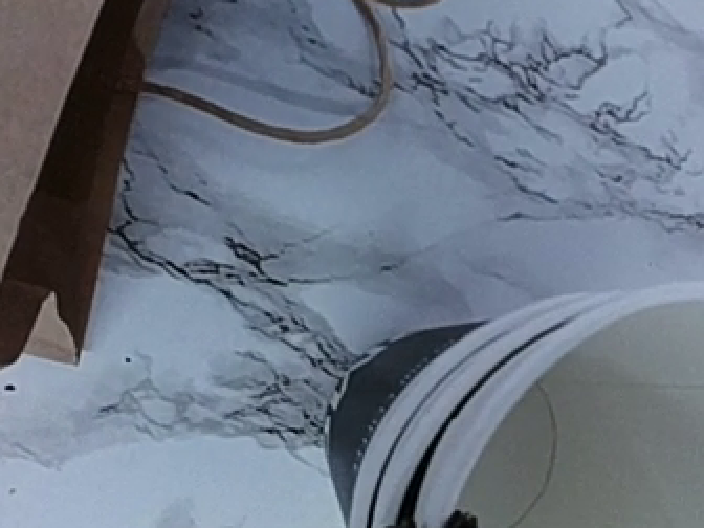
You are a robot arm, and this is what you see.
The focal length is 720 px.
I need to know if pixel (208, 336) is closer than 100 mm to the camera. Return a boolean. false
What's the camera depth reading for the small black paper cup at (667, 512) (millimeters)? 148 mm
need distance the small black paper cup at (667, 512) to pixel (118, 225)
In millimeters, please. 183 mm
